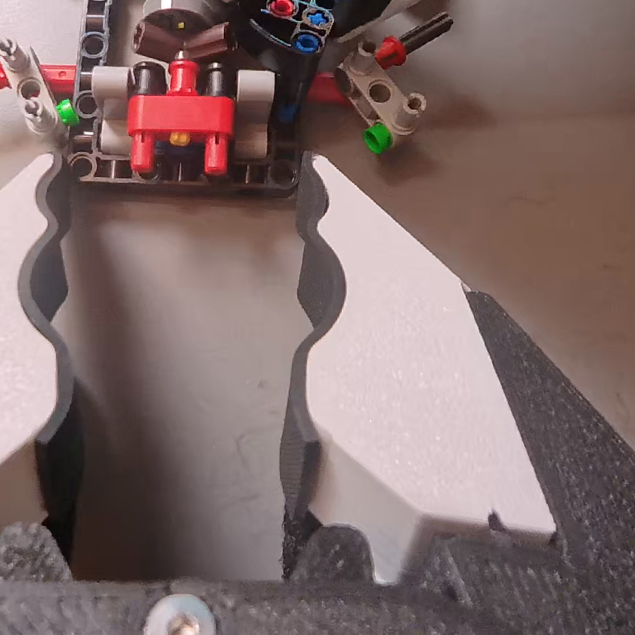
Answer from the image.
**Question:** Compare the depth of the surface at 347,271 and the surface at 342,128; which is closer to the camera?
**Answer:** surface at 347,271

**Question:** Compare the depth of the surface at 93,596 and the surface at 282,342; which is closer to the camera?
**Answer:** surface at 93,596

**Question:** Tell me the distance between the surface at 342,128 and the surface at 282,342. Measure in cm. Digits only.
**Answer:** 5.7

